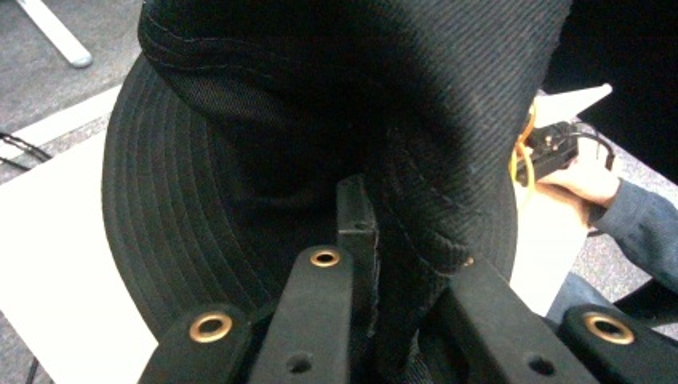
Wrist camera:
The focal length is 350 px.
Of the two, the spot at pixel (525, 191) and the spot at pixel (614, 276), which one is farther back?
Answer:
the spot at pixel (614, 276)
